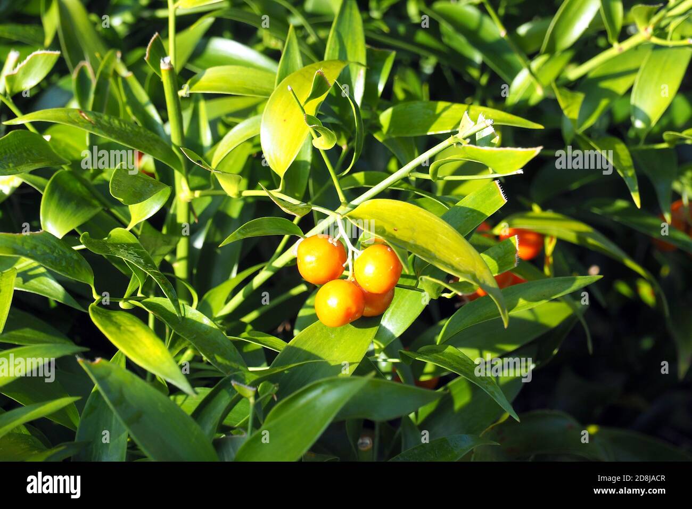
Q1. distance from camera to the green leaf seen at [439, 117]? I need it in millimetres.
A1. 236

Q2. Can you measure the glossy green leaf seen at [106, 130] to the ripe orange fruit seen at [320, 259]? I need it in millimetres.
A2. 57

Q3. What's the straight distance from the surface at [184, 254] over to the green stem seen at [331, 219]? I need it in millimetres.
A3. 56

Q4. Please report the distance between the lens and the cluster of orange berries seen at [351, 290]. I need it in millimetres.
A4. 198

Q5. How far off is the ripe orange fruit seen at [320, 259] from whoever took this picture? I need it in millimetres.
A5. 197

